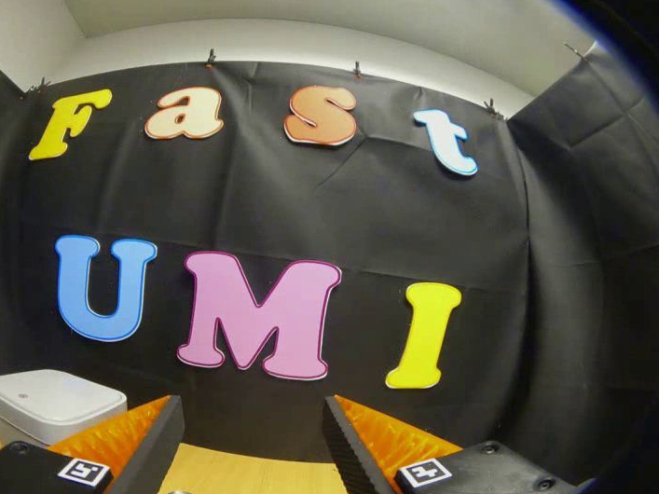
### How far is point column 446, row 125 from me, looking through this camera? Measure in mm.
963 mm

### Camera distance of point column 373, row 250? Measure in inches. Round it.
30 in

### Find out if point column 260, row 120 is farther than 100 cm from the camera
Nope

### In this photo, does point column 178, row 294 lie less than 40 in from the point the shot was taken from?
Yep

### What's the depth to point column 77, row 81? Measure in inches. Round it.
27 in

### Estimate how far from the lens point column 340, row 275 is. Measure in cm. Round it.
72 cm

